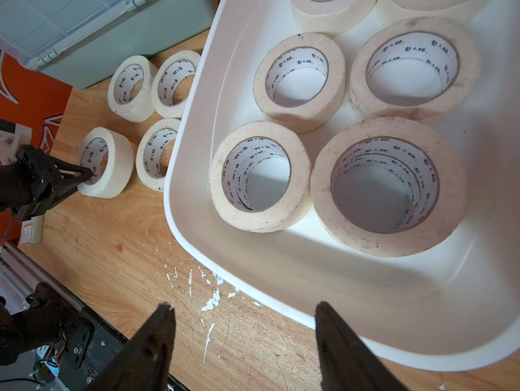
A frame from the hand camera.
Jaw opening for the art tape at (x=104, y=144)? I need it in millimetres. 109
How do the roll at (x=394, y=144) and the art tape at (x=104, y=144) compare, which is closer to the camera? roll
What's the distance to the white storage box at (x=444, y=308) from the camera position? I need it in millimetres. 193
